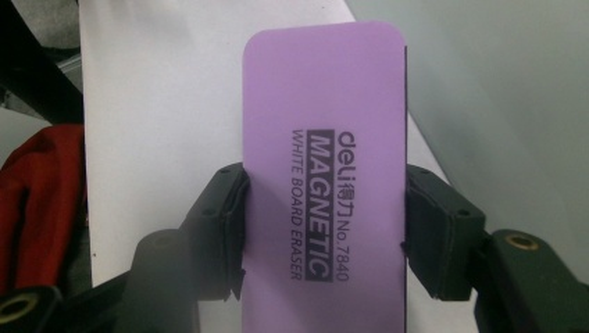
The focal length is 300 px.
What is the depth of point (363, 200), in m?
0.078
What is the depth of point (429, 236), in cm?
7.0
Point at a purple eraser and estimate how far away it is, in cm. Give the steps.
Position in the image: (324, 72)
Edges: (250, 177), (404, 177)
Size in the image = 404 - 250 = 154 px
True size ≈ 4.1 cm
Depth = focal length * true size / size in the image = 300 * 4.1 / 154 = 8.0 cm
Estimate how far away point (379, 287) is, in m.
0.076
